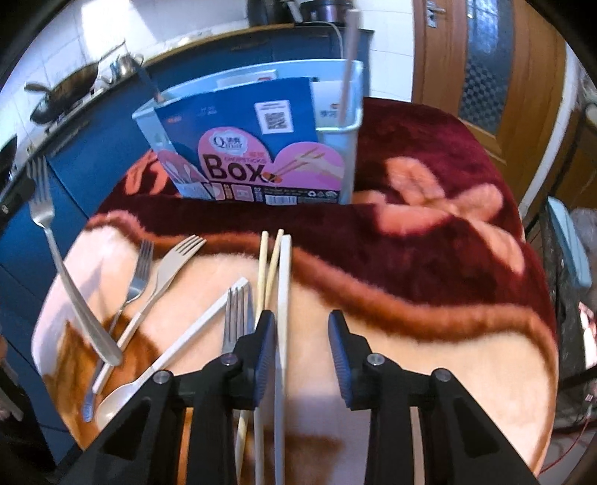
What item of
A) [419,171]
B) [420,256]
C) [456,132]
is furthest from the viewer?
[456,132]

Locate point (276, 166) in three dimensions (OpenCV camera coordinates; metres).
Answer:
(-0.016, -0.066, 0.154)

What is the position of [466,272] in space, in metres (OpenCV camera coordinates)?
(0.118, 0.010, 0.129)

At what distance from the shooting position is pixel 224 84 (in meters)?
0.153

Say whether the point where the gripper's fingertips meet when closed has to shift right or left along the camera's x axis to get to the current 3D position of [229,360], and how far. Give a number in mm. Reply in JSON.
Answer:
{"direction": "left", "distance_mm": 27}

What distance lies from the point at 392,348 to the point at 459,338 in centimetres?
4.6

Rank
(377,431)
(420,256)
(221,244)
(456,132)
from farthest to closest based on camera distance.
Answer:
(456,132) → (221,244) → (420,256) → (377,431)

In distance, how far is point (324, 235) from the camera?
0.534 feet

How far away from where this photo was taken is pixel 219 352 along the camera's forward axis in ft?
0.411

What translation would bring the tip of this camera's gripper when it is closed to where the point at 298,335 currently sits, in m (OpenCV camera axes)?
(-0.002, 0.007, -0.004)

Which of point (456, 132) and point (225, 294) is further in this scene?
point (456, 132)

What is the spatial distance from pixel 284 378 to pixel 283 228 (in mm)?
106

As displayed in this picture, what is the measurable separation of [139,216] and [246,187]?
0.147 meters

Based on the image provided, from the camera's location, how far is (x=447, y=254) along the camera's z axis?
0.139 metres

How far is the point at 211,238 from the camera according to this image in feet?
0.576

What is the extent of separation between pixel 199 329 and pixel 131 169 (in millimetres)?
354

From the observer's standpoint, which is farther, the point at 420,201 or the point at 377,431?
the point at 420,201

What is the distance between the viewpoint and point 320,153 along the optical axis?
0.139m

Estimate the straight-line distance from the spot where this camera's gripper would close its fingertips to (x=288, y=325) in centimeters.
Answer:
0.8

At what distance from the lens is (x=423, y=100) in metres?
0.957

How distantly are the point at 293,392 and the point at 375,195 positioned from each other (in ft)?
0.592

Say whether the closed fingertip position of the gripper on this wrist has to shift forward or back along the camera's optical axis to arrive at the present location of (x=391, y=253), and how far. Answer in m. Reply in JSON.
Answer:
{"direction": "forward", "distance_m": 0.019}

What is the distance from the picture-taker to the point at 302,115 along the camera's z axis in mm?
116

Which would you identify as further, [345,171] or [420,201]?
[420,201]

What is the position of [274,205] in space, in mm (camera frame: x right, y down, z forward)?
(-21, -46, 191)

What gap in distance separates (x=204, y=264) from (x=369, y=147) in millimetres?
208

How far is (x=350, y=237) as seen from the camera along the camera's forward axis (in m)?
0.159
